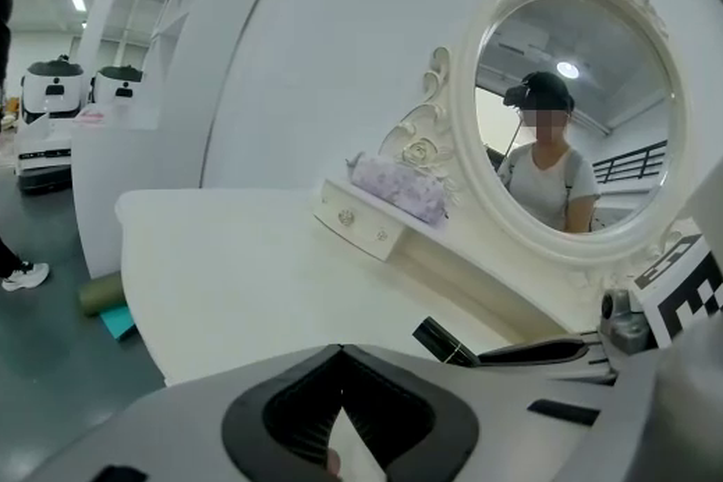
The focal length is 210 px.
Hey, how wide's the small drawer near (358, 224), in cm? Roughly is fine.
6 centimeters
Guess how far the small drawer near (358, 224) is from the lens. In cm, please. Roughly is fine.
It's 34 centimeters away.
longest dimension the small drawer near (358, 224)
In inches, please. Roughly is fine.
Around 6 inches, longest side.
